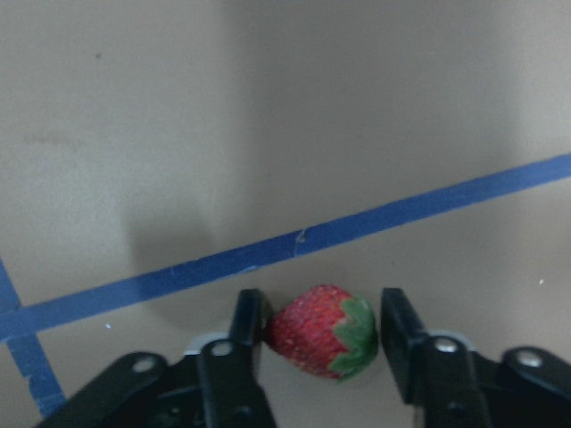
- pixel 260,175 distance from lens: 14.0 cm
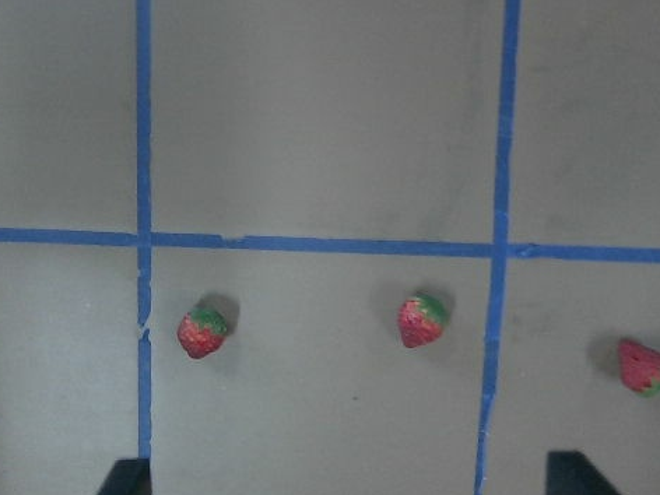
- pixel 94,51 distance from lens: 42.5 cm
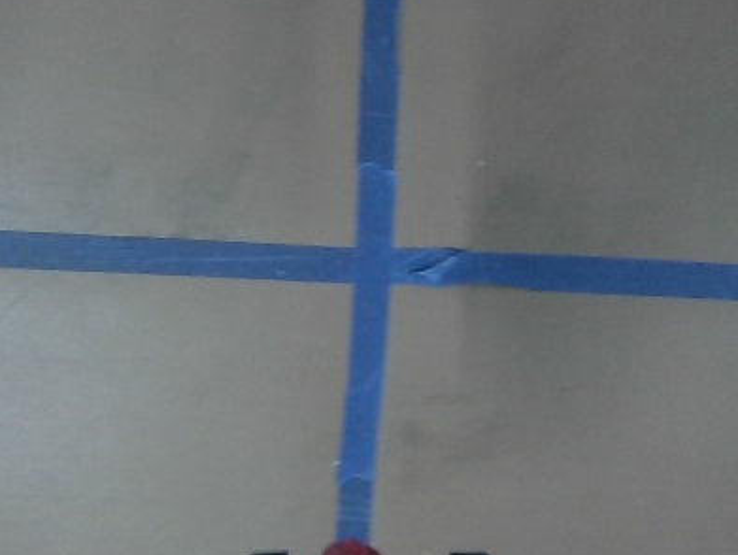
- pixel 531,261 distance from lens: 23.6 cm
